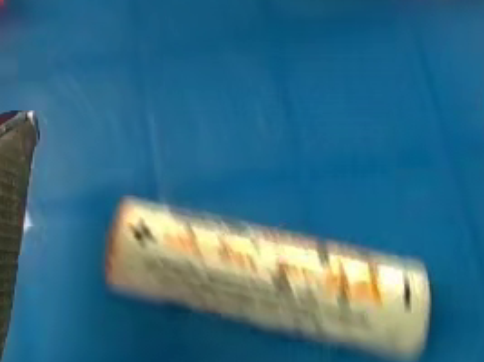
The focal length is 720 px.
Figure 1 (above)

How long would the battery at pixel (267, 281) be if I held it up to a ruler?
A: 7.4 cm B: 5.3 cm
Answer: B
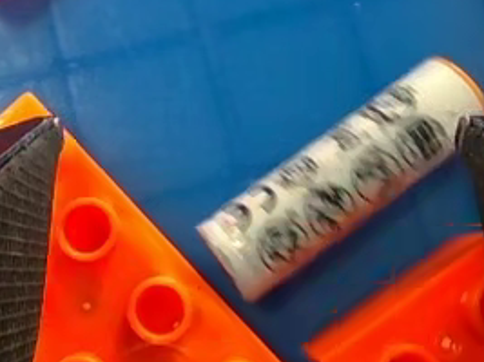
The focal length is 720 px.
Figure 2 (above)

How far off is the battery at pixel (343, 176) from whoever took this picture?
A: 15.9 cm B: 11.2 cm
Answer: B
